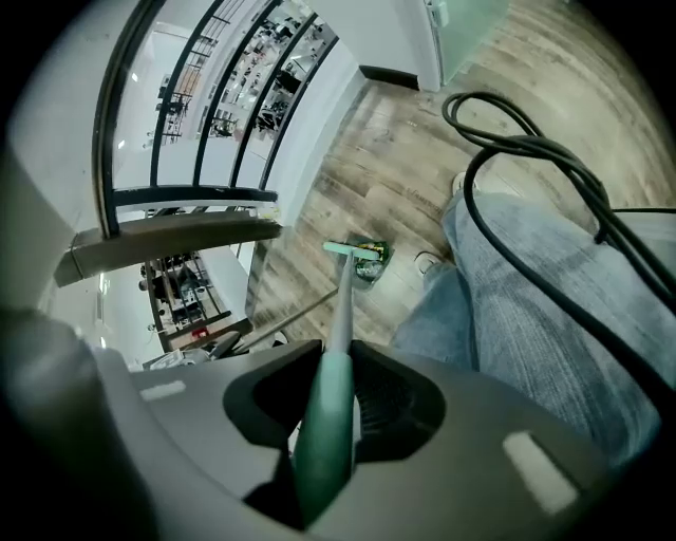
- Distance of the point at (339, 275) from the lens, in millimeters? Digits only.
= 955
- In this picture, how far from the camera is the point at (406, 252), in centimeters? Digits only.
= 72.3
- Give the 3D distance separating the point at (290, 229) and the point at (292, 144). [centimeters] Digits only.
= 55.4
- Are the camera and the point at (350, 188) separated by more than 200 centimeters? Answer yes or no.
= No.
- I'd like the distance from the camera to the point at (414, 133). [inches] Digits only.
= 22.2
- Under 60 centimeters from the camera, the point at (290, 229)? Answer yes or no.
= No.
